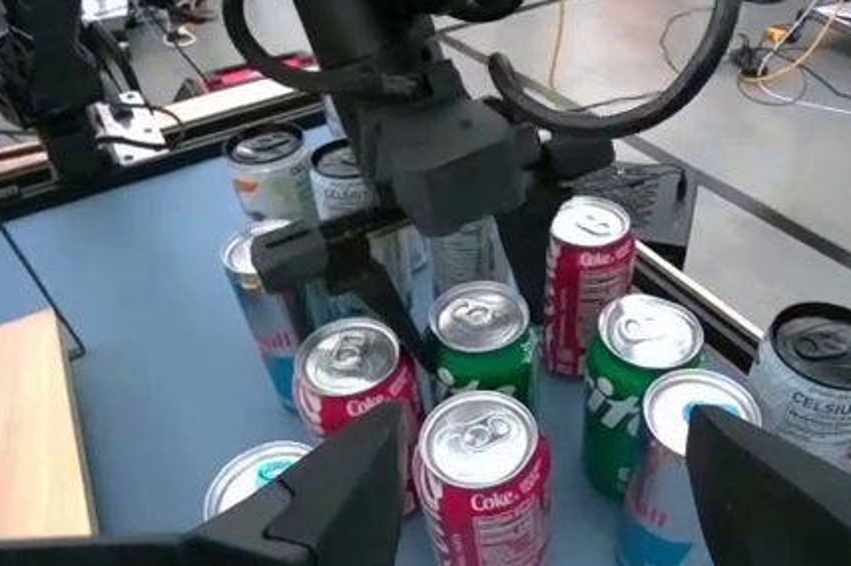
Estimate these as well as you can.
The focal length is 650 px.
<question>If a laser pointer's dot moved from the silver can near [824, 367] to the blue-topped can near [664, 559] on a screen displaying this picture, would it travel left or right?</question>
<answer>left</answer>
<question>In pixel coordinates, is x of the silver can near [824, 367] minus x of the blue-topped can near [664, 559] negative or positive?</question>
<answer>positive</answer>
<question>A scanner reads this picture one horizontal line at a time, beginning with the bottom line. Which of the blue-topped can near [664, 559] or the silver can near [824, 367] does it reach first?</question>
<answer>the blue-topped can</answer>
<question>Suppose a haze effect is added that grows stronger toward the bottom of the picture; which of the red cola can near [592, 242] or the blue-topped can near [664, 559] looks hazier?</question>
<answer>the blue-topped can</answer>
